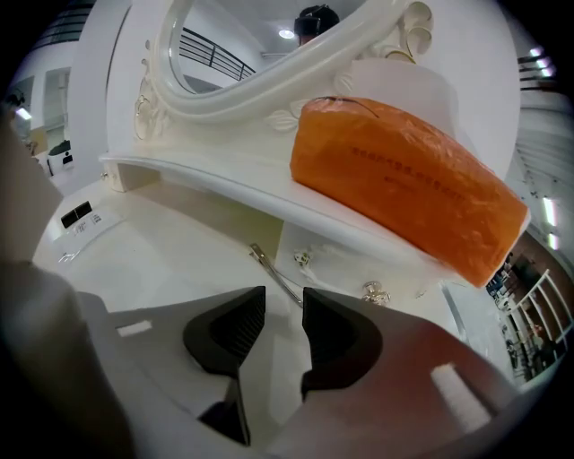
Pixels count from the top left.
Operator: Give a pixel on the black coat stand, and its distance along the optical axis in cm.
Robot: no black coat stand visible
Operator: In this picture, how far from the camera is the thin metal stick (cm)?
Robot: 13.8
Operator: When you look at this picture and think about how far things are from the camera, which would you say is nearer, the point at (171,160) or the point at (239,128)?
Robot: point at (171,160)
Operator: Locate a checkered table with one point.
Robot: checkered table not found
